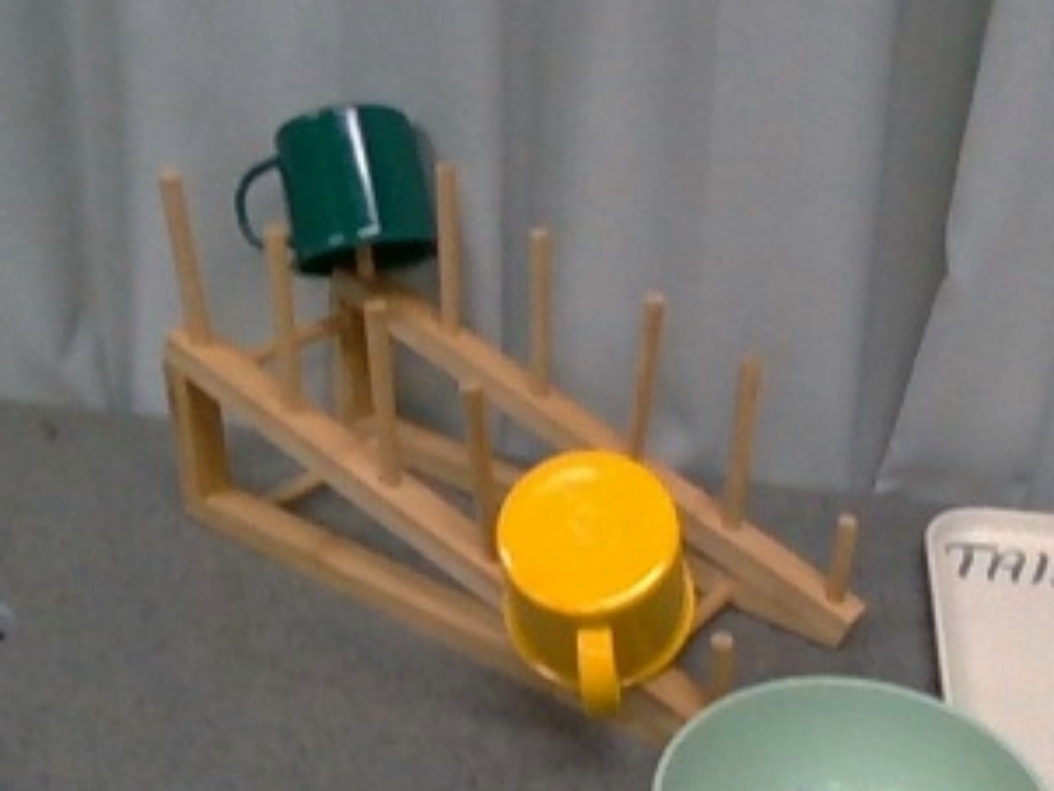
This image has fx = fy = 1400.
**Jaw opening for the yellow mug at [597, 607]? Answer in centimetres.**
6.6 centimetres

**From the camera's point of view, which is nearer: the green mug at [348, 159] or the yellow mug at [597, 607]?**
the yellow mug

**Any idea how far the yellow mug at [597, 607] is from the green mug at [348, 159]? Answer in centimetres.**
30.0 centimetres

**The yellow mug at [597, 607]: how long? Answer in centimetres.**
9.5 centimetres

